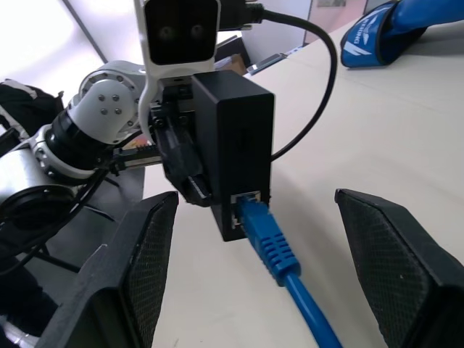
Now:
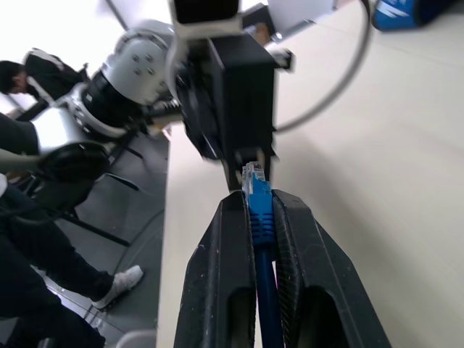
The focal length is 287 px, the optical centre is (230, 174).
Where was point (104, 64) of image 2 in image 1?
[70, 104]
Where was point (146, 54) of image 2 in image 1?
[112, 94]
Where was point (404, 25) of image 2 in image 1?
[369, 63]
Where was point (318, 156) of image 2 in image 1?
[293, 191]
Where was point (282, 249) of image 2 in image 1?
on the gripper
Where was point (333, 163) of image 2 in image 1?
[308, 198]
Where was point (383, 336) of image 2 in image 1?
on the gripper
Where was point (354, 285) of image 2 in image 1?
on the gripper
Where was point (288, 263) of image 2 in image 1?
on the gripper
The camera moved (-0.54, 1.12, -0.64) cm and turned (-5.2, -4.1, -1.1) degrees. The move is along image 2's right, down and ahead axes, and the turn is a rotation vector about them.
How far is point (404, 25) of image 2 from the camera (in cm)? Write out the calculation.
In image 1: (369, 63)
Lens distortion: small
With the camera's turn undone = (369, 63) rotated by (5.2, 4.1, 1.1) degrees = (404, 30)
Shift in y = 30 - 25 = 5 px, too small to triangulate
Depth by eye ≈ 43.7 cm
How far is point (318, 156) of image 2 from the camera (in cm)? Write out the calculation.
In image 1: (293, 191)
Lens distortion: small
With the camera's turn undone = (293, 191) rotated by (5.2, 4.1, 1.1) degrees = (315, 166)
Shift in y = 166 - 156 = 10 px
Pixels from centre = 166 - 174 = -8 px
Depth = (focal length * move down - pixels from centre * move ahead) / shift = (287 * 1.12 - (-8) * (-0.64)) / 10 = (321.44 - 5.12) / 10 = 316.32 / 10 = 31.6 cm
